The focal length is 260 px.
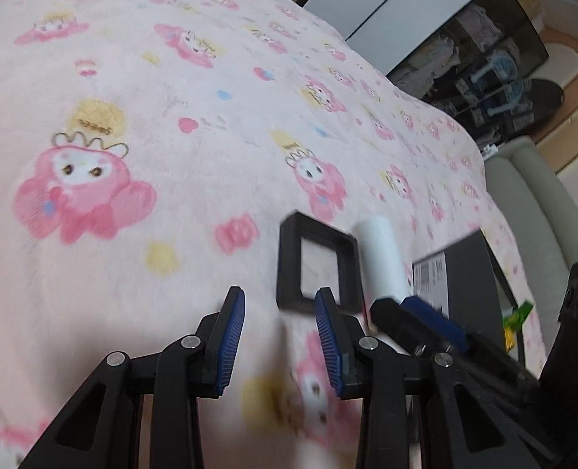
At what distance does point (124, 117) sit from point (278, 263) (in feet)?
0.49

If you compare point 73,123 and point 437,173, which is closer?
point 73,123

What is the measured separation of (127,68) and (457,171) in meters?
1.02

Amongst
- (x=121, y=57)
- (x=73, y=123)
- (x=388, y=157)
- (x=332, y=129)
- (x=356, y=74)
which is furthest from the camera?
(x=356, y=74)

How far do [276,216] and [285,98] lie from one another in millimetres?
195

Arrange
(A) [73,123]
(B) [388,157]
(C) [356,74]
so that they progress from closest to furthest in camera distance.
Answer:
(A) [73,123] → (B) [388,157] → (C) [356,74]

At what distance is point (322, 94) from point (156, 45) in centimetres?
27.1

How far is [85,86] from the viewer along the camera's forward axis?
117 millimetres

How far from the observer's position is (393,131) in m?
0.53

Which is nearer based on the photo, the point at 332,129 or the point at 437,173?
the point at 332,129

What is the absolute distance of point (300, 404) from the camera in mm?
133

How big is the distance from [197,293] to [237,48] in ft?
1.11

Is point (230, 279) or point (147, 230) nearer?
point (147, 230)

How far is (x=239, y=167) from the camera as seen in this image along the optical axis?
185 millimetres

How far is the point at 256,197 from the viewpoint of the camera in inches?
7.21

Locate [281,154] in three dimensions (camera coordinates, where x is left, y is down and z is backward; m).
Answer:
(0.007, -0.074, -0.226)

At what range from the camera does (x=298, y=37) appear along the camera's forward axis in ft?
1.67

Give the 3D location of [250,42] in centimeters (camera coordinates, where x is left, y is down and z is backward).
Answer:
(5.8, -30.9, -32.2)

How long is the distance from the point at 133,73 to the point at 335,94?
0.35 metres

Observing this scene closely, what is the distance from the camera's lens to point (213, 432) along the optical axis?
9.6 cm

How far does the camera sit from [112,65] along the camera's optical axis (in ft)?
0.45

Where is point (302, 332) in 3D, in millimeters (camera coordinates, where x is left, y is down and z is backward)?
(-9, 65, -160)

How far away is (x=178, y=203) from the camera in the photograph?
0.461 ft
